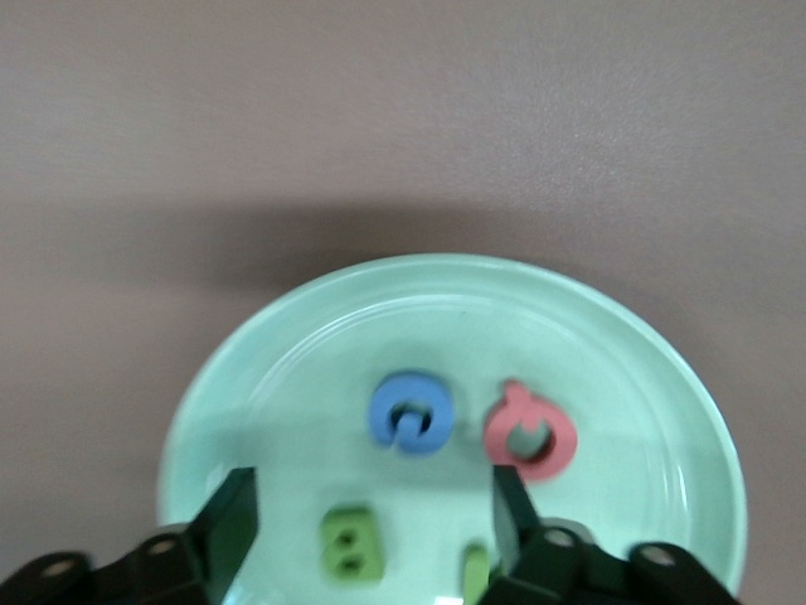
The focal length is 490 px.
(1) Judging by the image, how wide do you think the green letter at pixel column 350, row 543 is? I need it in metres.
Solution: Around 0.023 metres
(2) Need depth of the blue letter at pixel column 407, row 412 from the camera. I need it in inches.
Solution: Around 7.1 inches
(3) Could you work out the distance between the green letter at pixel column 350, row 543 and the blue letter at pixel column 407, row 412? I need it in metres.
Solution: Around 0.058 metres
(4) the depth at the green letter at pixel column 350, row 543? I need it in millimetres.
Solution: Around 189 millimetres
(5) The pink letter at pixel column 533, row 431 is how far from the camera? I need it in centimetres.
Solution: Around 17.7 centimetres
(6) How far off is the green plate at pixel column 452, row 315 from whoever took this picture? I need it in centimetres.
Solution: Around 17.0 centimetres
